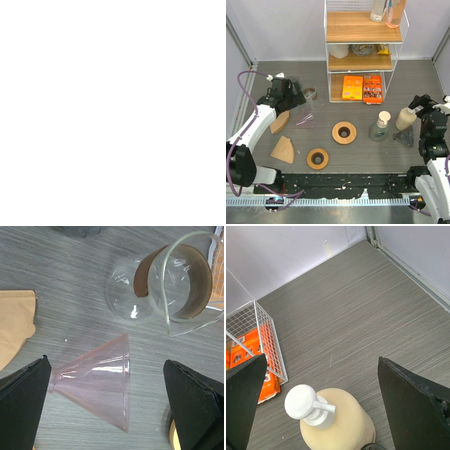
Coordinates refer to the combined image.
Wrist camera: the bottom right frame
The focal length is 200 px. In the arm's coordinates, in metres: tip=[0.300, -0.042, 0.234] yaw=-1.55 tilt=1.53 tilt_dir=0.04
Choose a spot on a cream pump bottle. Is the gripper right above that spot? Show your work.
Cream pump bottle: pixel (337, 424)
Where the gripper would land: (359, 407)
Error right in the picture ≈ -0.020 m
Error up in the picture ≈ -0.023 m
Picture right, in the arm's axes = (cos(yaw), sin(yaw)) = (cos(-1.55), sin(-1.55)) = (0.021, -1.000)
Picture up, in the arm's axes = (-sin(yaw), cos(yaw)) = (1.000, 0.021)
Move = error right * picture right + error up * picture up = -0.020 * (0.021, -1.000) + (-0.023) * (1.000, 0.021) = (-0.023, 0.020) m
Target = tip + move = (0.300, -0.042) + (-0.023, 0.020) = (0.277, -0.022) m
Distance to move = sqrt((-0.023)^2 + 0.020^2) = 0.030 m
Lined up (within 0.02 m)? 0.030 >= 0.02, so no
